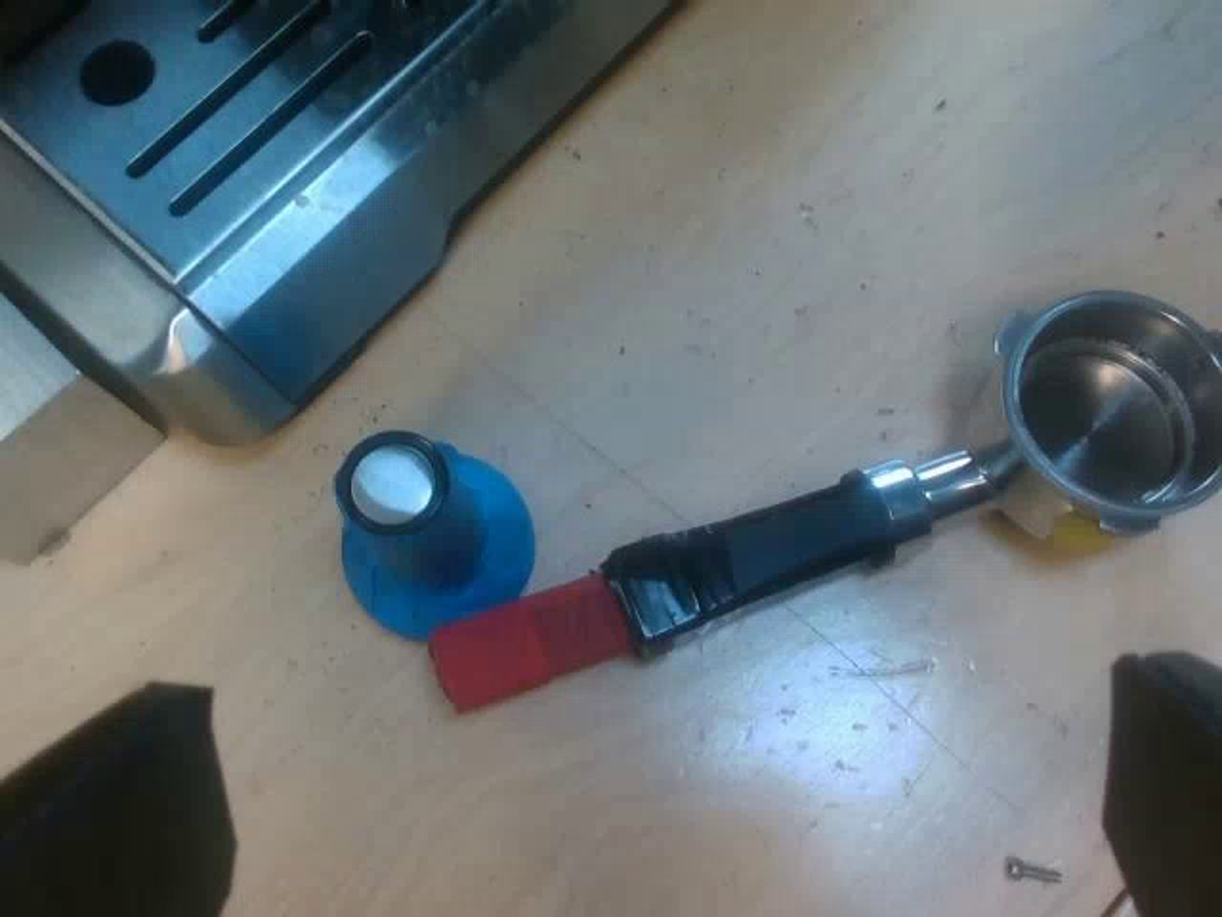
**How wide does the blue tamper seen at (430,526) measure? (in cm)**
4.8 centimeters

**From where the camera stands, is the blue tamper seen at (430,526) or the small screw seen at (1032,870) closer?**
The blue tamper

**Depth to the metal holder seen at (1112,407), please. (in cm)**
30.0 centimeters

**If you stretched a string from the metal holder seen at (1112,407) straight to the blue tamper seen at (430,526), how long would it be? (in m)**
0.177 meters

